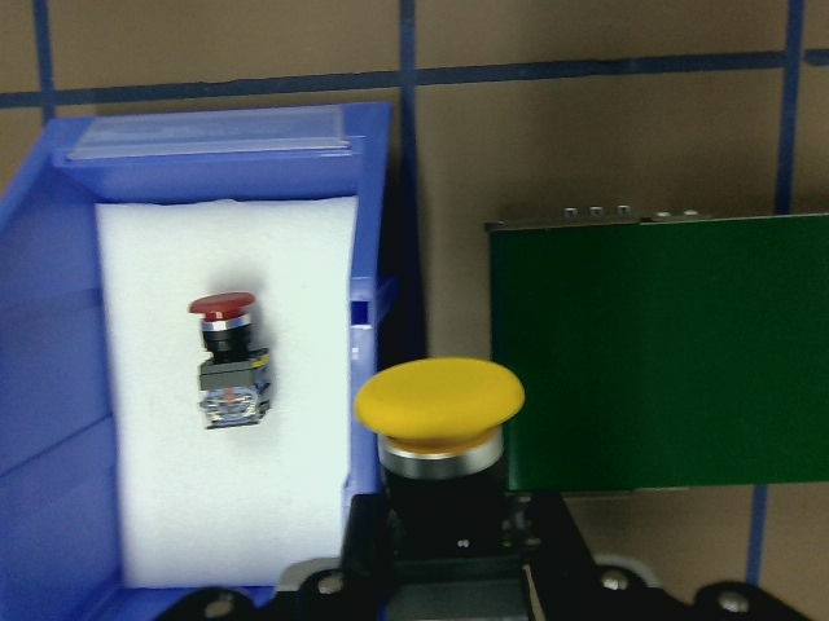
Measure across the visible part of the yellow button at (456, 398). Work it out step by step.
Actual size: about 4.1 cm
Edge pixels: (359, 418), (521, 386)
Apparent size = sqrt((521 - 359)^2 + (418 - 386)^2) = 165 px
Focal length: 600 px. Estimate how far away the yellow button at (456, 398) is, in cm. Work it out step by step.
Distance from the camera = focal length * actual size / apparent size = 600 * 4.1 / 165 = 14.9 cm
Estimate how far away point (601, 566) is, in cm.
11.7
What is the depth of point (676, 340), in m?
0.33
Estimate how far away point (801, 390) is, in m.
0.33
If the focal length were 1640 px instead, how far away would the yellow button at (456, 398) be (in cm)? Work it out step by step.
Distance from the camera = focal length * actual size / apparent size = 1640 * 4.1 / 165 = 40.8 cm
